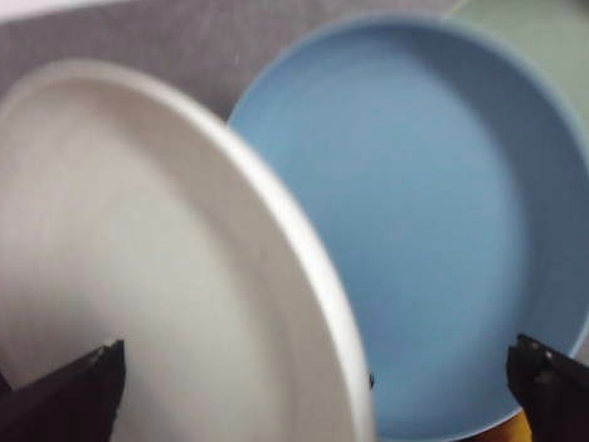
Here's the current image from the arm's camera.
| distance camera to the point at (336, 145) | 30.5 centimeters |
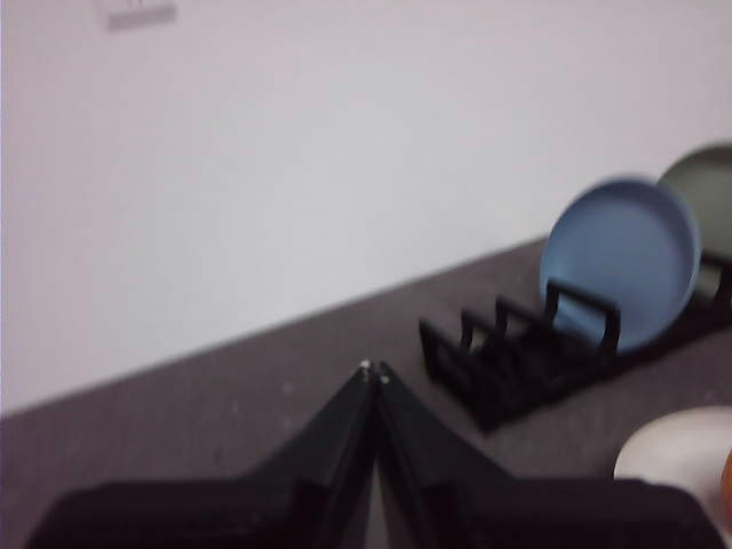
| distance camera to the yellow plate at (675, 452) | 42.8 centimeters |
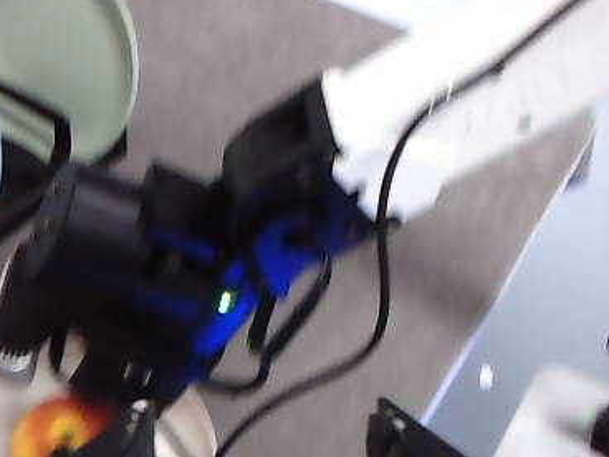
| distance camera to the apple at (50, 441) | 47.1 centimeters |
